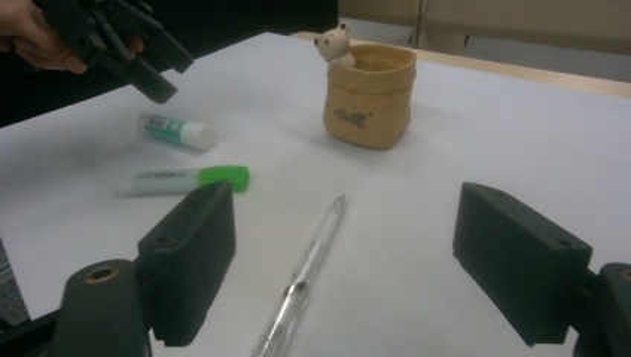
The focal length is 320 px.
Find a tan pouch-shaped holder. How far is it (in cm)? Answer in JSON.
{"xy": [371, 97], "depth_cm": 27.5}
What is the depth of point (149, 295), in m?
0.065
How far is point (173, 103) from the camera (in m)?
0.430
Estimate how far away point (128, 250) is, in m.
0.237
